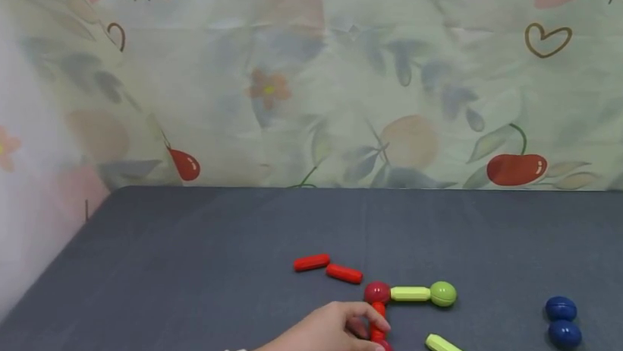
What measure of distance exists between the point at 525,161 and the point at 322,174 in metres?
0.363

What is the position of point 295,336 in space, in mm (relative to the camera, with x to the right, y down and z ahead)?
(-15, 172, 365)

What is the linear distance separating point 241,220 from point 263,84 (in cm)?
25.3

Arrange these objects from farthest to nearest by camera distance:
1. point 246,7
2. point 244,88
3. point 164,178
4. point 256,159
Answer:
point 164,178 → point 256,159 → point 244,88 → point 246,7

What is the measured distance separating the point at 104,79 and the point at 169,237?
1.067 feet

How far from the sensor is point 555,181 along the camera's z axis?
2.110 ft

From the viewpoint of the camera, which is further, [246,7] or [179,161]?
[179,161]

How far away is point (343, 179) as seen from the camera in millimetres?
721

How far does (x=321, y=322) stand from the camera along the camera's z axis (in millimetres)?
383

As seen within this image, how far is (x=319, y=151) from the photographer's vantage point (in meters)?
0.695

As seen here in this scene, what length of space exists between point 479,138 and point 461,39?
0.592 ft

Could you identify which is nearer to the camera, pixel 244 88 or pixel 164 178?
pixel 244 88

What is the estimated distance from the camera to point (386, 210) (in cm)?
64.9

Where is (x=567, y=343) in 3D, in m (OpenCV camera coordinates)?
(0.303, 0.221, 0.419)

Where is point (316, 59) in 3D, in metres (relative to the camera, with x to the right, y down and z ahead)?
(0.008, -0.194, 0.574)

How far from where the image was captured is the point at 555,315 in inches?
17.37

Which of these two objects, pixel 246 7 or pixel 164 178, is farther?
pixel 164 178

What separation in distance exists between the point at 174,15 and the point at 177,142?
23.8cm

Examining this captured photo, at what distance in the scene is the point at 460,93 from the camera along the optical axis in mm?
568

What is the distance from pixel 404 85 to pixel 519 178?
283mm

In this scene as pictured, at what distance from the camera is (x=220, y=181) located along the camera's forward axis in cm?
73.8

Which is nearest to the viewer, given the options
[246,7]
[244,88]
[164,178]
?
[246,7]

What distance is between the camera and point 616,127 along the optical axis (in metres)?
0.548
